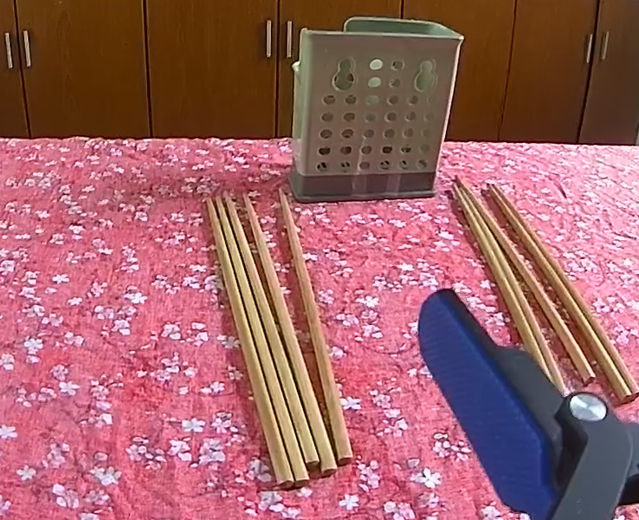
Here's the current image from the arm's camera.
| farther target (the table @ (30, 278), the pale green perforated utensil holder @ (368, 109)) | The pale green perforated utensil holder. |
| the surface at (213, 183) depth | 452 millimetres. |
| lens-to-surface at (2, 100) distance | 1300 millimetres. |
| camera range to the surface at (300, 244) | 376 millimetres. |
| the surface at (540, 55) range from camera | 1603 millimetres. |
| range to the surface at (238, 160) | 492 millimetres. |
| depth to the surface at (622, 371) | 284 millimetres. |
